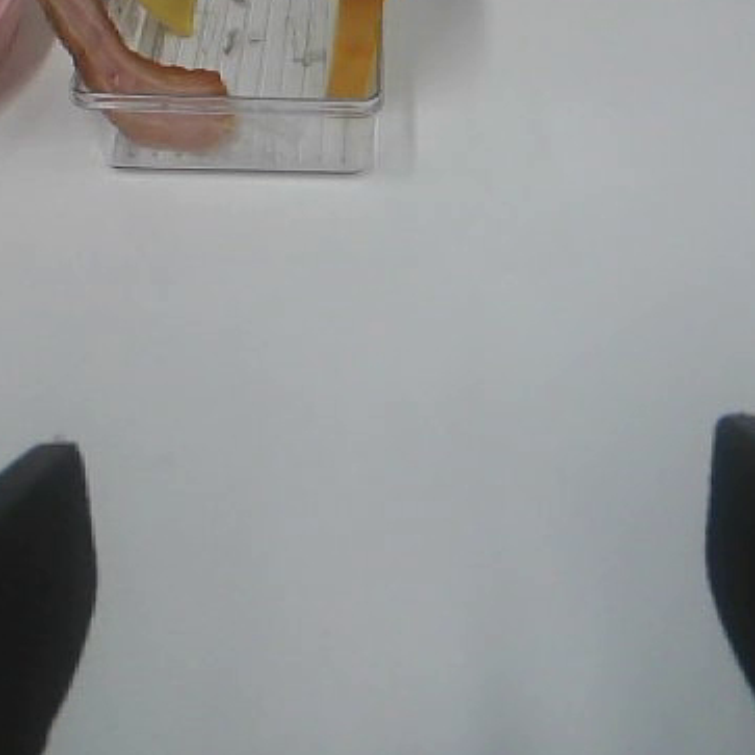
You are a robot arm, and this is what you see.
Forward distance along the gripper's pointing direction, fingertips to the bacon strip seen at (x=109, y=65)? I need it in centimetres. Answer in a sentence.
Moving straight along its axis, the tool tip reaches the level of the bacon strip seen at (x=109, y=65) after 34.7 cm.
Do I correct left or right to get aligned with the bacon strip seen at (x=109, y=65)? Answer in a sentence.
Horizontally, the bacon strip seen at (x=109, y=65) is offset from the gripper to the left.
